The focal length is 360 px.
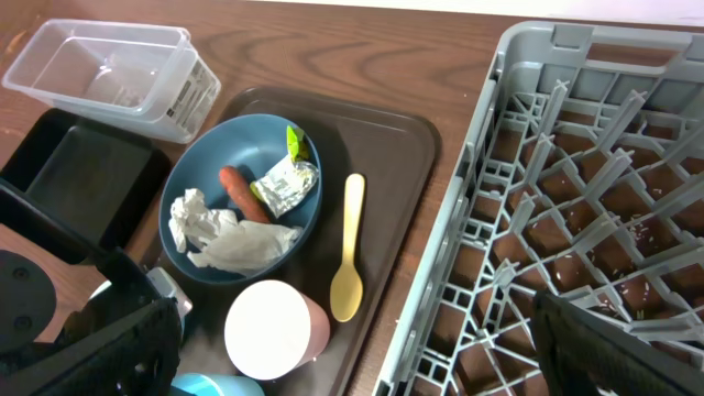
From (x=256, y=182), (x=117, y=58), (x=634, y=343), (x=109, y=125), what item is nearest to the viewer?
(x=634, y=343)

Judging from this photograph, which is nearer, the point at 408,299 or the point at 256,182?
the point at 408,299

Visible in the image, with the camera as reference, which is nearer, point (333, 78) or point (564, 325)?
point (564, 325)

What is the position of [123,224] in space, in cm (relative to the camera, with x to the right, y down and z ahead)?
(-29.3, 3.8, 46.2)

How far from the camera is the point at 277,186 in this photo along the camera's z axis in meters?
0.41

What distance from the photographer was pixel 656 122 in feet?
1.10

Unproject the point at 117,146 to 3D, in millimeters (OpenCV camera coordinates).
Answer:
(-358, -76, 549)

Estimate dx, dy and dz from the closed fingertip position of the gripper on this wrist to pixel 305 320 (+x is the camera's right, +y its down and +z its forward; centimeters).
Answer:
(-3.5, 6.5, 19.1)

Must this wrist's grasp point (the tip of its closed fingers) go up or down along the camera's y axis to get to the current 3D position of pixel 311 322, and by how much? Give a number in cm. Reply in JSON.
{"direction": "down", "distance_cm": 6.8}

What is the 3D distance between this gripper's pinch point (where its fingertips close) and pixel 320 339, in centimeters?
24.7

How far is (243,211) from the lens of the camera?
16.39 inches

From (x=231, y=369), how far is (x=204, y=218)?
16.7 centimetres

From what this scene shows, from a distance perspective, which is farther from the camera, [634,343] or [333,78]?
[333,78]

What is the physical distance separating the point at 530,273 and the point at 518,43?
0.688ft

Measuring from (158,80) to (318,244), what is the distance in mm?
279

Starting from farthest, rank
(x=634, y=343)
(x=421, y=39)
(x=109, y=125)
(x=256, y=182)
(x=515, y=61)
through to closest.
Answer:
(x=109, y=125) > (x=421, y=39) > (x=256, y=182) > (x=515, y=61) > (x=634, y=343)

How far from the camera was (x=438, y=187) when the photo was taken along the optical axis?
38.3 cm

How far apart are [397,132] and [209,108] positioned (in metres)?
0.28

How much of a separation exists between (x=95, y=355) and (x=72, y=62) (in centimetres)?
73.1

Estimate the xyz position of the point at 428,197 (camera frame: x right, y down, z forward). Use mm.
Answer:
(85, 1, 381)

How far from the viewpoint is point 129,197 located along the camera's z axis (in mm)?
459

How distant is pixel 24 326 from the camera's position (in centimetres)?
17.4

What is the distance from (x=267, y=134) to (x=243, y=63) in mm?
178

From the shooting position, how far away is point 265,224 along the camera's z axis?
37.2 centimetres

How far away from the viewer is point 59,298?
0.47 meters

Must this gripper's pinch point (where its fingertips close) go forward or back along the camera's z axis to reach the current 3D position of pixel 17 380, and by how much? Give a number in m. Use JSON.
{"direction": "back", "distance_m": 0.038}

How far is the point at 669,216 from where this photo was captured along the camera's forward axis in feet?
0.98
